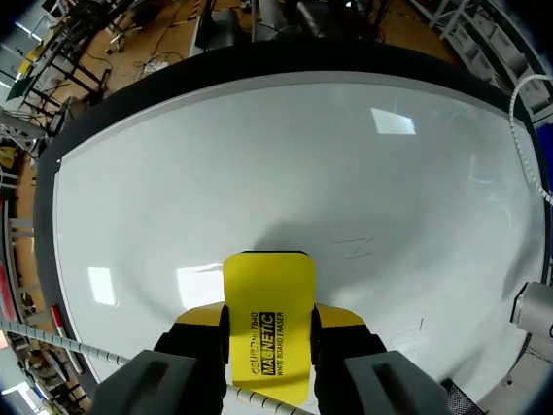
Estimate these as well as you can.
Farther one, point 390,86 or point 304,361?
=> point 390,86
Depth of point 314,293 from the viewer? I need it in mm. No need to be exact.
=> 93
Now find how far point 314,293 is from point 304,361. I need it in mm. No need to be exact.
=> 39
What's the distance to point 224,171 from the camera position? I need it in mm. No need to be exact.
=> 153
